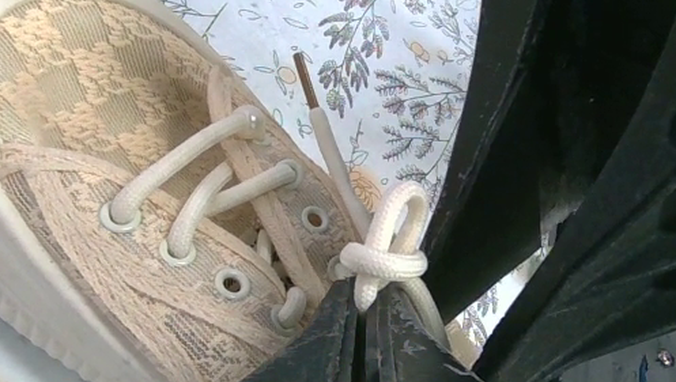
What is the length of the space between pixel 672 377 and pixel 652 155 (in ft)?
0.899

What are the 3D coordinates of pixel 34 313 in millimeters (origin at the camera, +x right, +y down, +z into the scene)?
(-74, 30, 145)

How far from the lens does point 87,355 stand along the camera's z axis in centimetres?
14.6

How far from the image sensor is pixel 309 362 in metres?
0.089

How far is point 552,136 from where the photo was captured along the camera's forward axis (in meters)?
0.142

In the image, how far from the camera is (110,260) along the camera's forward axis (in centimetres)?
13.6

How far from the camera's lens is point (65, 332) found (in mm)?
143

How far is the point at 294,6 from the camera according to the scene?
0.972 feet

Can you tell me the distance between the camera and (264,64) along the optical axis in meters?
0.266

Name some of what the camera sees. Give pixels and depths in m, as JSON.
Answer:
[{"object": "shoe", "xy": [71, 121], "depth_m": 0.164}]

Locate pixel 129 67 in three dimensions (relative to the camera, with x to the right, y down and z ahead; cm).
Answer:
(-6.0, -3.6, 17.6)

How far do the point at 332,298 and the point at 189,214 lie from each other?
44 mm

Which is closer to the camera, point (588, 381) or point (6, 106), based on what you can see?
point (6, 106)

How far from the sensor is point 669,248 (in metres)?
0.123

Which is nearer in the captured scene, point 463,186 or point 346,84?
point 463,186

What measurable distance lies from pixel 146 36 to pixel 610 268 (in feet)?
0.458

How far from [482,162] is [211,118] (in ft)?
0.265
